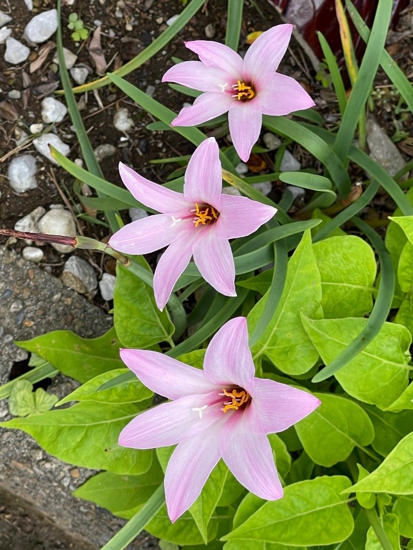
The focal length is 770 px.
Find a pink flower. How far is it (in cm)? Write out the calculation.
Location: (213, 416)
Opposite edges: (123, 359), (288, 427)
Span in the image = √((288 − 123)² + (427 − 359)²) = 178 px
Actual span ≈ 6.7 cm
Distance = focal length × actual span ÷ span in the image = 770 × 6.7 ÷ 178 = 29.0 cm
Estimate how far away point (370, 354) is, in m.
0.33
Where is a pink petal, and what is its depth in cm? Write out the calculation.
Location: (171, 422)
Opposite edges: (119, 442), (220, 404)
Span in the image = √((220 − 119)² + (442 − 404)²) = 108 px
Actual span ≈ 4.1 cm
Distance = focal length × actual span ÷ span in the image = 770 × 4.1 ÷ 108 = 29.2 cm
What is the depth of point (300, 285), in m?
0.34
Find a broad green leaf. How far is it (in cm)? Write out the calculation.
Location: (287, 315)
Opposite edges: (280, 369), (308, 231)
Span in the image = √((308 − 280)² + (369 − 231)²) = 141 px
Actual span ≈ 6.2 cm
Distance = focal length × actual span ÷ span in the image = 770 × 6.2 ÷ 141 = 33.9 cm
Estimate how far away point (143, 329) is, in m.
0.36
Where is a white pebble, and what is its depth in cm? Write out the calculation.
Location: (22, 173)
Opposite edges: (20, 192), (24, 154)
Span in the image = √((24 − 20)² + (192 − 154)²) = 38 px
Actual span ≈ 2.1 cm
Distance = focal length × actual span ÷ span in the image = 770 × 2.1 ÷ 38 = 42.6 cm
